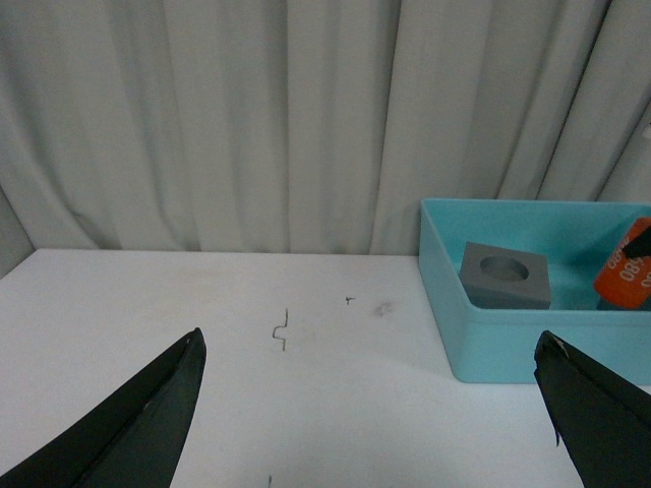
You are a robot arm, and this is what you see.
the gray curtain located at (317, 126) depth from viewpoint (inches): 19.2
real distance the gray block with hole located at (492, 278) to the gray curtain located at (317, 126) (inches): 10.4
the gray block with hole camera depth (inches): 16.4
